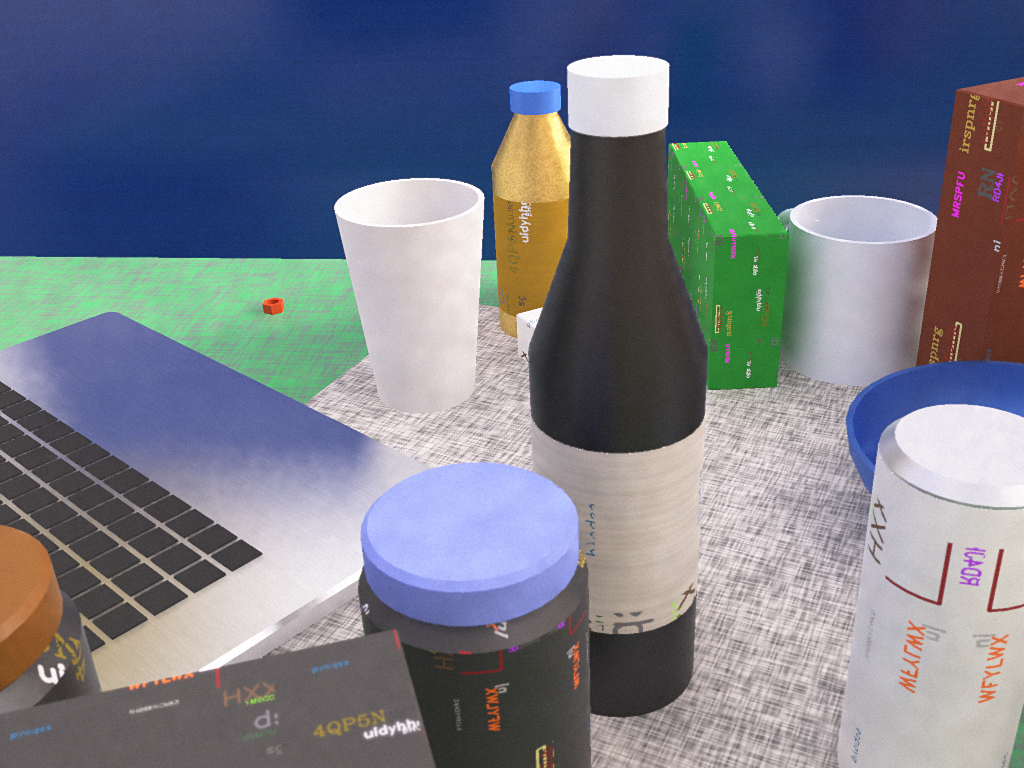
How far into the scene is the box seen at [728, 262], counting from the camera?
A) 23 inches B) 11 inches C) 48 inches D) 102 inches
Answer: A)
Camera distance of the bottle seen at [530, 199]?
A) 8 inches B) 12 inches C) 25 inches D) 17 inches
Answer: C)
Compute the depth of the surface at [161, 66] in camera coordinates.
A) 21 inches B) 11 inches C) 38 inches D) 68 inches
Answer: C)
what is distance of the cup seen at [416, 286] to the camera
A) 22 inches B) 11 inches C) 6 inches D) 44 inches
Answer: A)
Which is farther away in this picture, the nut seen at [273, 306] or the surface at [894, 603]?
A) the surface at [894, 603] B) the nut seen at [273, 306]
Answer: B)
Quick one: depth of the surface at [117, 678]?
A) 16 inches B) 11 inches
Answer: A)
